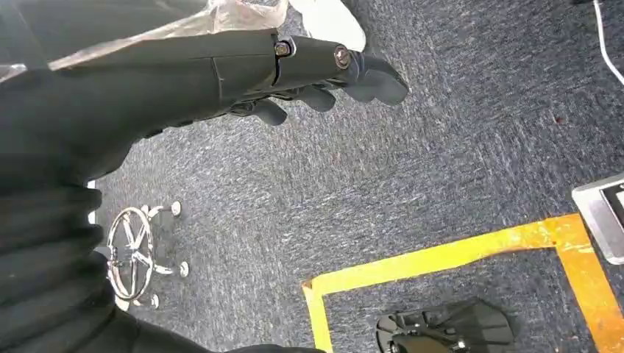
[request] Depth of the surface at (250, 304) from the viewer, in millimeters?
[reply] It's roughly 818 millimeters from the lens.
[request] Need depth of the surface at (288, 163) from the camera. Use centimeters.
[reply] About 80.2 centimeters.
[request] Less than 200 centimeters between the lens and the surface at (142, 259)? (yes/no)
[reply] Yes
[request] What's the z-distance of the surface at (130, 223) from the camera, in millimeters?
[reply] It's 1180 millimeters away.
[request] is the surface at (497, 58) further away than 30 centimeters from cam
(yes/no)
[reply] Yes
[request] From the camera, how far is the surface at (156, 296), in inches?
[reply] The surface at (156, 296) sits about 41.9 inches away.
